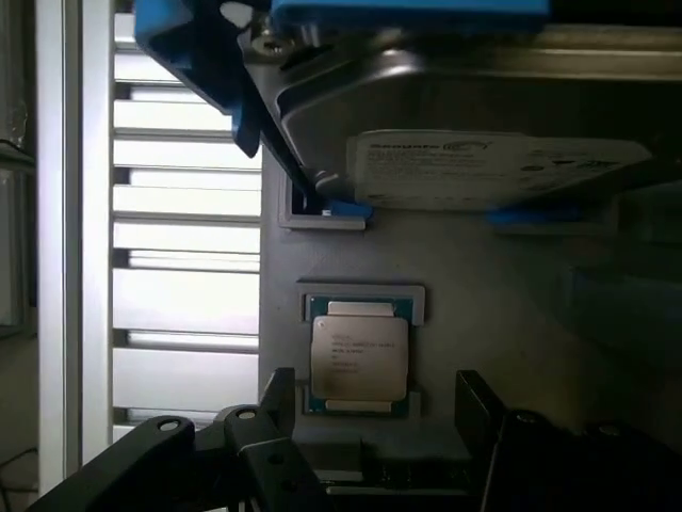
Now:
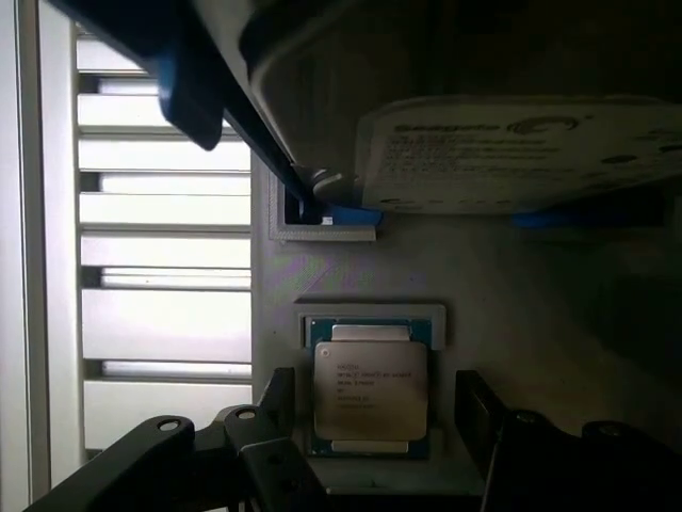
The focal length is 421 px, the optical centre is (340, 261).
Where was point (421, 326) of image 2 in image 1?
[404, 305]
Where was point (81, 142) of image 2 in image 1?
[116, 141]
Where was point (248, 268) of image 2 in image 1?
[258, 253]
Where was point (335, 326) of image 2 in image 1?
[330, 303]
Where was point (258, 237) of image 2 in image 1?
[267, 225]
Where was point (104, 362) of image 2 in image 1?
[131, 332]
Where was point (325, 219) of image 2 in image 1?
[325, 211]
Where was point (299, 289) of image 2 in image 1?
[301, 271]
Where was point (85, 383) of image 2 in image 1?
[114, 350]
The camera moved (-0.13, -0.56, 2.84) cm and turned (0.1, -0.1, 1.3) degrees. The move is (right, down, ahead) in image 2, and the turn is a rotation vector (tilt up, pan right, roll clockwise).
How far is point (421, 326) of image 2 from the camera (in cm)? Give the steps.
In image 1: (404, 305)
Lens distortion: small
With the camera's turn undone = (404, 305) rotated by (-0.1, 0.1, -1.3) degrees = (406, 304)
Parallax in y = 304 - 326 = -22 px
Pixels from centre = 304 - 261 = 43 px
Depth = (focal length * move down - pixels from centre * move ahead) / parallax = (421 * (-0.56) - 43 * 2.84) / (-22) = (-235.76 - 122.12) / (-22) = -357.88 / (-22) = 16.3 cm
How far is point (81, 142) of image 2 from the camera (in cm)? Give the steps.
In image 1: (116, 141)
Lens distortion: small
With the camera's turn undone = (116, 141) rotated by (-0.1, 0.1, -1.3) degrees = (114, 147)
Parallax in x = 114 - 81 = 33 px
Pixels from centre = 114 - 340 = -226 px
Depth = (focal length * move right - pixels from centre * move ahead) / parallax = (421 * (-0.13) - (-226) * 2.84) / 33 = (-54.73 - (-641.84)) / 33 = 587.11 / 33 = 17.8 cm
